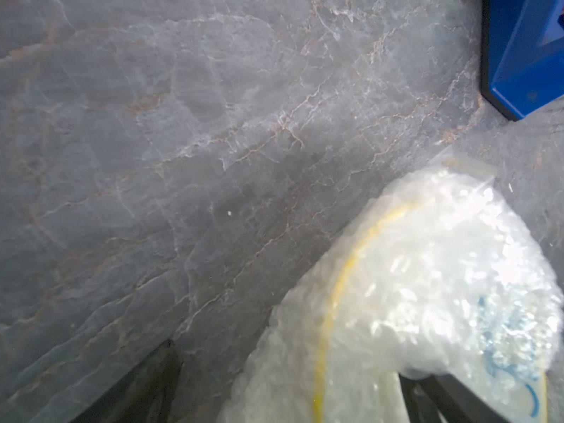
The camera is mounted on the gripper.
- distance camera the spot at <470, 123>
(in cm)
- 21.3 cm
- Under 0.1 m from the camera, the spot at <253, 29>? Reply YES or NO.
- NO
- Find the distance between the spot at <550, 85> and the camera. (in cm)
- 20.4 cm
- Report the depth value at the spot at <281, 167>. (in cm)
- 12.7 cm
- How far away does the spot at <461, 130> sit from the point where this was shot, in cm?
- 20.5 cm
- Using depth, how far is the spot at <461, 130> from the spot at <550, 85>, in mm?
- 87 mm
